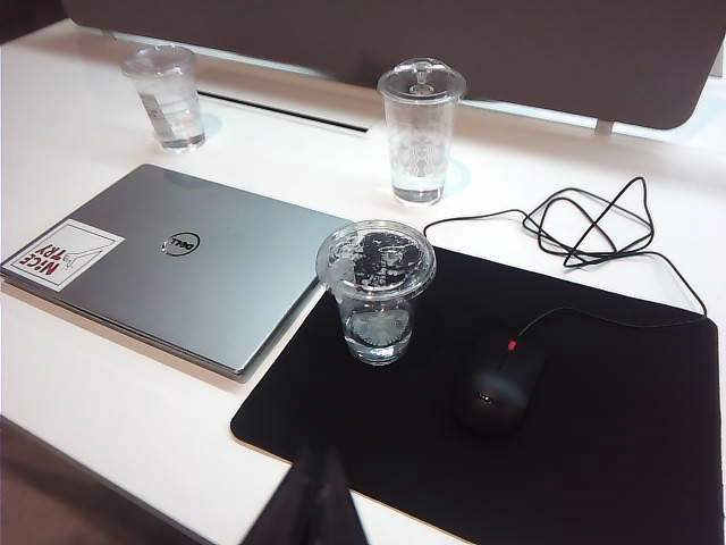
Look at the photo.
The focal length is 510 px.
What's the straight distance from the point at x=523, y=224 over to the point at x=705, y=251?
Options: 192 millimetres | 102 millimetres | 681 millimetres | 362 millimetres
192 millimetres
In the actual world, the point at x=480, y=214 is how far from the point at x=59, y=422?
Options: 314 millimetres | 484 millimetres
484 millimetres
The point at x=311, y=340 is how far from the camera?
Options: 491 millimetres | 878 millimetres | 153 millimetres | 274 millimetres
491 millimetres
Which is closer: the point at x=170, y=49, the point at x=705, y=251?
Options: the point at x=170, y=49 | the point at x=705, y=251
the point at x=705, y=251
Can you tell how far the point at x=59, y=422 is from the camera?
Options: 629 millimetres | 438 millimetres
438 millimetres
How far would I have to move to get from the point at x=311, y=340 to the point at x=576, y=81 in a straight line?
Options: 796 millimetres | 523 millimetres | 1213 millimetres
523 millimetres
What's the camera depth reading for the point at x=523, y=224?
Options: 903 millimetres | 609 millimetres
609 millimetres
